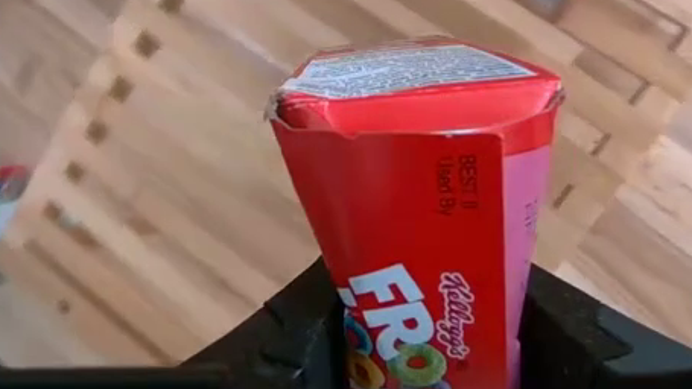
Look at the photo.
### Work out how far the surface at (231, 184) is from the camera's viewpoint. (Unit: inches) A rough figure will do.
Roughly 10 inches.

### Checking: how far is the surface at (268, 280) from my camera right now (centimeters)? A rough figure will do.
Somewhere near 25 centimeters.

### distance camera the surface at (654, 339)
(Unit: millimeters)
64 millimeters.

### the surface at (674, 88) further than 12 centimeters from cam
Yes

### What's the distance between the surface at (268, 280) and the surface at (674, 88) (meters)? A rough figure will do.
Straight line: 0.21 meters.

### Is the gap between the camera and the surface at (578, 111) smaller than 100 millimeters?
No

